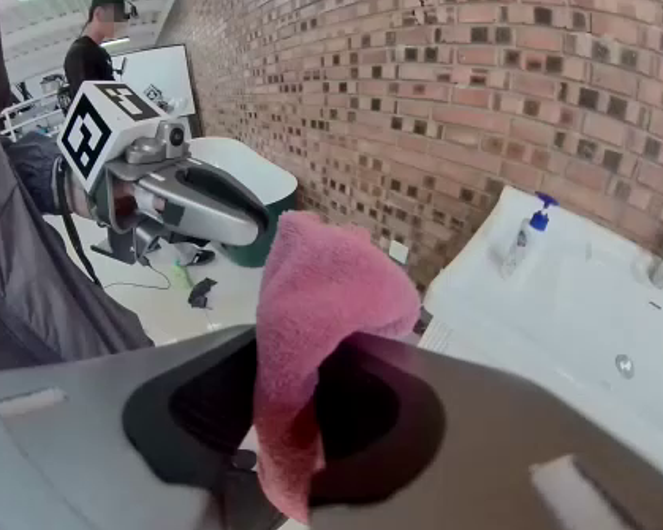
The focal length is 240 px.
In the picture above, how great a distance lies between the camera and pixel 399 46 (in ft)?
1.986

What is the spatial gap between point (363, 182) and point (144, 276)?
1578mm

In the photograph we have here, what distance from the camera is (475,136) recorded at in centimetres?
62.7

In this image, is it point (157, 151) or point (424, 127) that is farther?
point (424, 127)

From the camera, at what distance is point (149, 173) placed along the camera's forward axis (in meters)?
0.140

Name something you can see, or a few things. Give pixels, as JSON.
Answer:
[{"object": "person", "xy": [100, 49]}]

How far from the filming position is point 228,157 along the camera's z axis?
5.663 feet

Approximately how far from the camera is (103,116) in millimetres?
100

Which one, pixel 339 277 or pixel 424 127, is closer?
pixel 339 277

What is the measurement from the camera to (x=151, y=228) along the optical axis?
18.1 centimetres

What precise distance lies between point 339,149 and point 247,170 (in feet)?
2.852

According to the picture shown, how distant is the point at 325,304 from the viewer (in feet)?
0.277

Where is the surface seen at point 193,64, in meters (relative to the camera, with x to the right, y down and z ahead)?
(-1.660, -2.467, 1.975)

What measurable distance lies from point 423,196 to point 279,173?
3.284ft

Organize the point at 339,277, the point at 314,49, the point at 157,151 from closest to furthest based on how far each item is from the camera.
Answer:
the point at 339,277 → the point at 157,151 → the point at 314,49

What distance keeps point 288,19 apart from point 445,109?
0.958 meters

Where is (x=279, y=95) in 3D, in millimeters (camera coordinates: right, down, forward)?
(-288, -1015, 1184)

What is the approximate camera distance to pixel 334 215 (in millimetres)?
1351
